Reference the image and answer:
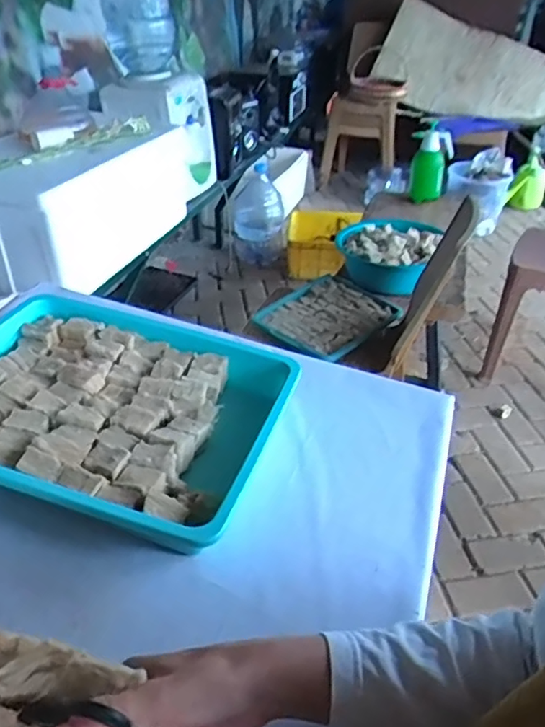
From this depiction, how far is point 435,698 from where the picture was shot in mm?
346

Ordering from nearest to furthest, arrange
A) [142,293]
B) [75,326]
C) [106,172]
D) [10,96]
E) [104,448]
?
[104,448]
[75,326]
[10,96]
[106,172]
[142,293]

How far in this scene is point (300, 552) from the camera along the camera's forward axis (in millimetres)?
492

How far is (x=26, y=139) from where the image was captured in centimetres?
158.4

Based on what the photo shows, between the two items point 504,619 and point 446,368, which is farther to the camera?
point 446,368

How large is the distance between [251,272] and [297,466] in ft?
6.859

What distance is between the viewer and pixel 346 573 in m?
0.484

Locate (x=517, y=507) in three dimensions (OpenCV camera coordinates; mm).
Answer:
(660, 387, 1546)

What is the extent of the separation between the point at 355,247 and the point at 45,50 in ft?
4.419

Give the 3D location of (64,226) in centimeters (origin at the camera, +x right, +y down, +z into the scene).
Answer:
(-85.5, -56.2, 236.3)

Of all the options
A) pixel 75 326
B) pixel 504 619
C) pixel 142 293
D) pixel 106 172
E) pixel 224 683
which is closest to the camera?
pixel 224 683

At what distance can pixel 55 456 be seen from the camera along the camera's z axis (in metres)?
0.505

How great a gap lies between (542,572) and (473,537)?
0.563 feet

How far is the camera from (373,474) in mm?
572

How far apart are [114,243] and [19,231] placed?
1.040 m

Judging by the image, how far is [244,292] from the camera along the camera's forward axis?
96.44 inches

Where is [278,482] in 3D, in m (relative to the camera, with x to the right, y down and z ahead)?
(0.006, 0.113, 0.545)

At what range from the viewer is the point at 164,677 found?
0.321 metres

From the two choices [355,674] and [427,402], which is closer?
[355,674]

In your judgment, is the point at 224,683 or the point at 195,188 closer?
the point at 224,683

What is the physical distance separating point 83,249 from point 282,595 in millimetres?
2274

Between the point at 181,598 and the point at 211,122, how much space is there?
77.30 inches

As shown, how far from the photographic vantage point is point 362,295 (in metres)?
1.563
